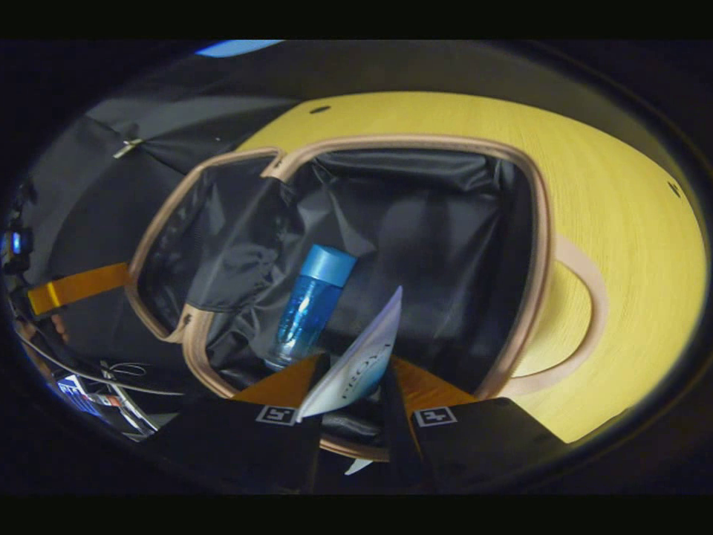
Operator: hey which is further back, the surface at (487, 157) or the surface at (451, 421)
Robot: surface at (487, 157)
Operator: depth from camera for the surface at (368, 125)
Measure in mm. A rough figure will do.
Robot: 313
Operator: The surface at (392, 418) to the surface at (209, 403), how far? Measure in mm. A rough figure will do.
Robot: 80
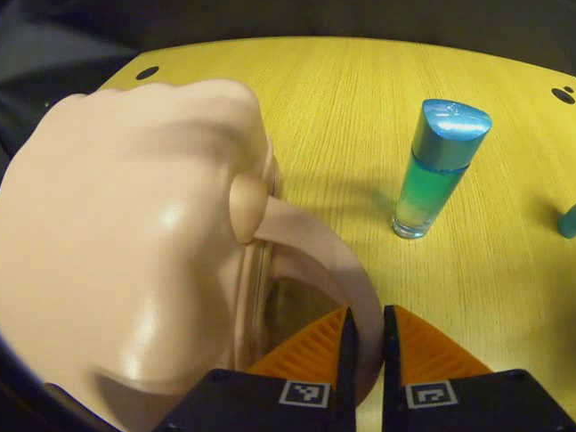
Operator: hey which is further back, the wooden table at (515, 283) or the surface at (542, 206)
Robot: surface at (542, 206)
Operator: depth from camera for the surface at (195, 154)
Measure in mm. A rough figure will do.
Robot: 117
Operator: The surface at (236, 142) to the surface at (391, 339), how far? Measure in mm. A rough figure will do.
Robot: 122
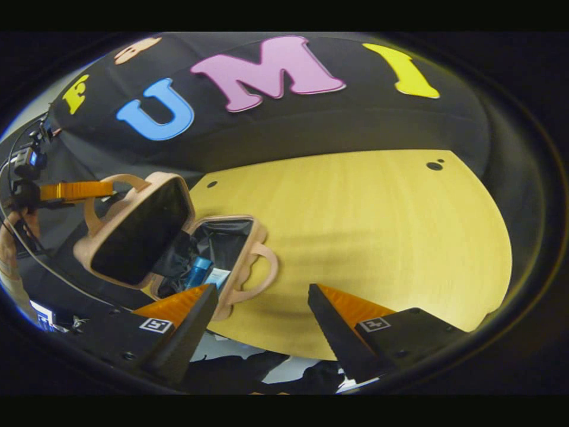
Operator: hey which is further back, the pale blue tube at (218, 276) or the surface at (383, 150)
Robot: surface at (383, 150)
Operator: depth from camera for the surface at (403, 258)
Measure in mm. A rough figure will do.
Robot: 274
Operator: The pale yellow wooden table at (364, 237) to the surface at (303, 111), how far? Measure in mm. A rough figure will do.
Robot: 456
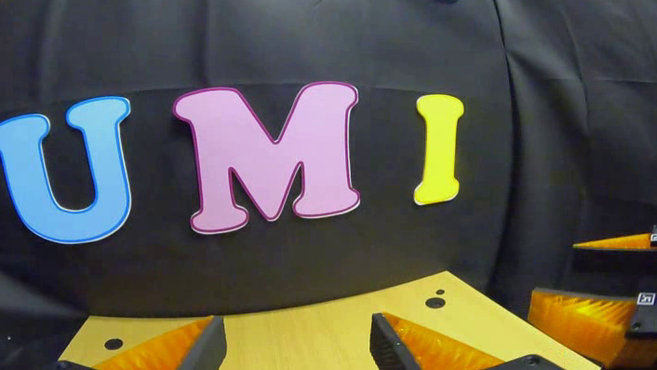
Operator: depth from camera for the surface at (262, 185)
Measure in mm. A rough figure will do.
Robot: 581
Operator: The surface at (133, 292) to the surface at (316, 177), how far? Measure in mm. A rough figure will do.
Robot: 542
